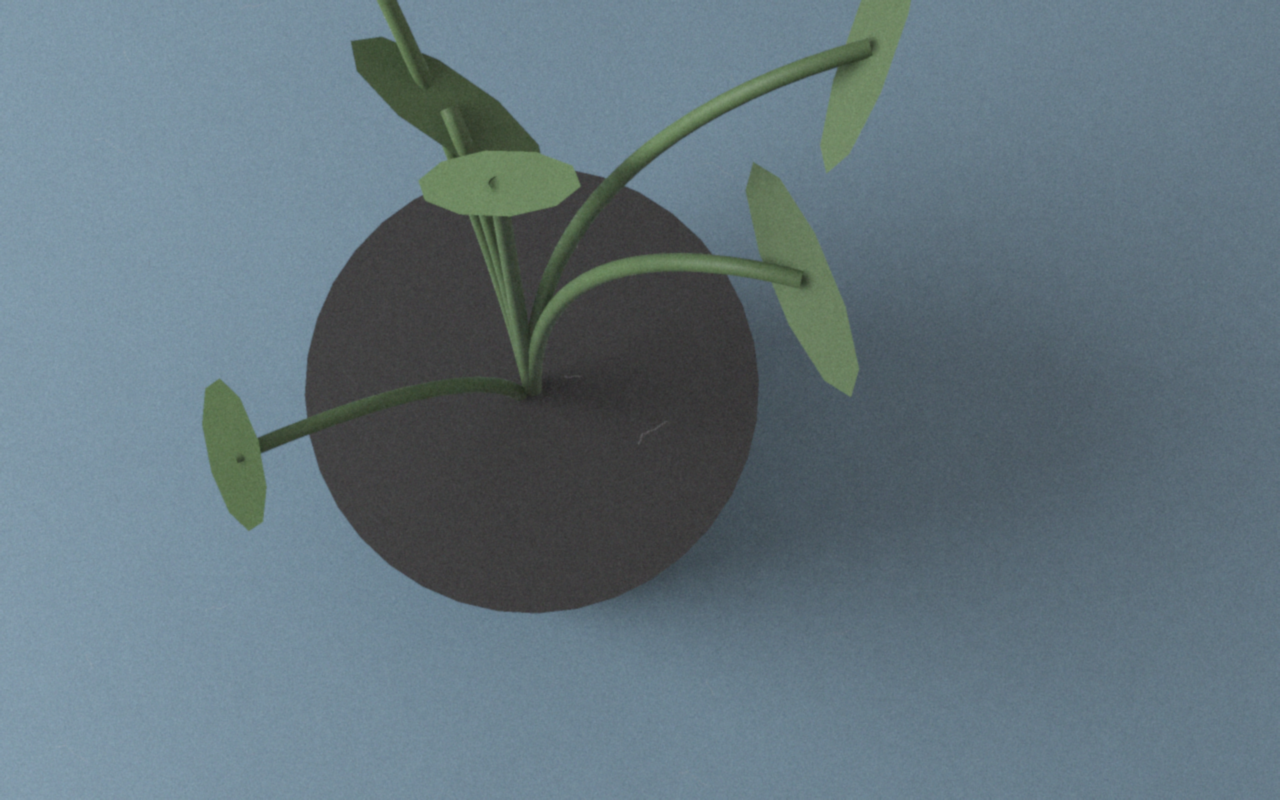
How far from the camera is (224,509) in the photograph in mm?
1338

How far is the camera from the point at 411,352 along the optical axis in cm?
123.8

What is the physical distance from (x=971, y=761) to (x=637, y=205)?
7.57 inches

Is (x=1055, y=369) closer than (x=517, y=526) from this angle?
No

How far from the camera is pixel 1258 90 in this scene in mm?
1356

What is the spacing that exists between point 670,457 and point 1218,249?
0.656 feet

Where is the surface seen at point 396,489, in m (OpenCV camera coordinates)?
(-0.062, 0.023, 1.232)

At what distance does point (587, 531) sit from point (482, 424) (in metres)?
0.04

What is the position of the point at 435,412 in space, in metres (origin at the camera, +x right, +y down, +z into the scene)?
(-0.052, 0.003, 1.236)

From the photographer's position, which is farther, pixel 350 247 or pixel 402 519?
pixel 350 247

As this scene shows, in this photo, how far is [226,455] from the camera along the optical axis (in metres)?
1.16

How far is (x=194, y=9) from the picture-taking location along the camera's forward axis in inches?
53.65

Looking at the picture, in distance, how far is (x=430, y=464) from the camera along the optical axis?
1.23m

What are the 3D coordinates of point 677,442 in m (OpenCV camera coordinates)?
(0.010, 0.011, 1.234)

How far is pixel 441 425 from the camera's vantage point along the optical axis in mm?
1235

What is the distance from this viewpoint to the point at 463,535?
4.036 ft

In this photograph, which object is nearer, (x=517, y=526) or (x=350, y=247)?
(x=517, y=526)

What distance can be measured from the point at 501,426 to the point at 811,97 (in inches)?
6.84

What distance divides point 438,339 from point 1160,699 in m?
0.23

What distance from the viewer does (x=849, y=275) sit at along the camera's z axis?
1348 millimetres

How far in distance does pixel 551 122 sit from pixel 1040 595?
0.19m
